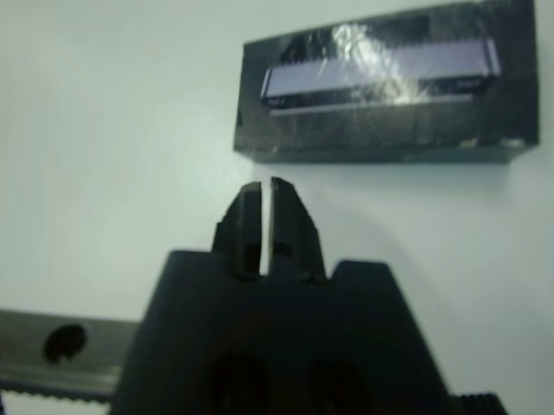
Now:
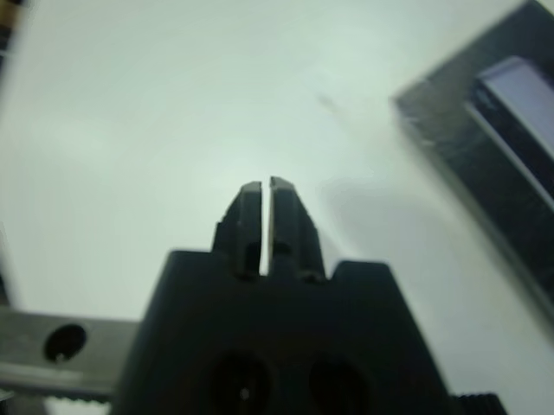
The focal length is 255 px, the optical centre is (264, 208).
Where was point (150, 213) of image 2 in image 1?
out of view
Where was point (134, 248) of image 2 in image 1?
[116, 31]
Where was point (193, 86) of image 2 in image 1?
out of view
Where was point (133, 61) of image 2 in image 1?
out of view
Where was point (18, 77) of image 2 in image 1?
out of view
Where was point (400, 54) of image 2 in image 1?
out of view
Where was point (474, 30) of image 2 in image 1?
out of view
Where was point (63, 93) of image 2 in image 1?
out of view
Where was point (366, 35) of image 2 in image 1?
out of view
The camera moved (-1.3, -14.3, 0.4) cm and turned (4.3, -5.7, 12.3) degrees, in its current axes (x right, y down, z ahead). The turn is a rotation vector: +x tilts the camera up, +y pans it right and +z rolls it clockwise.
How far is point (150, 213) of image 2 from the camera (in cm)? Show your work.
Match in image 1: out of view, so can't triangulate
Depth ≈ 22.2 cm
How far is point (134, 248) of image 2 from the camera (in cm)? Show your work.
Match in image 1: (116, 31)
Lens distortion: small
Corrected for the turn = (116, 31) rotated by (-4.3, 5.7, -12.3) degrees = (125, 95)
Parallax in y = 95 - 248 = -153 px
Pixels from centre = 95 - 208 = -113 px
Depth = (focal length × move down - pixels from centre × move ahead) / parallax = (255 × (-14.3) - (-113) × 0.4) / (-153) = (-3646.5 - (-45.2)) / (-153) = -3601.3 / (-153) = 23.5 cm
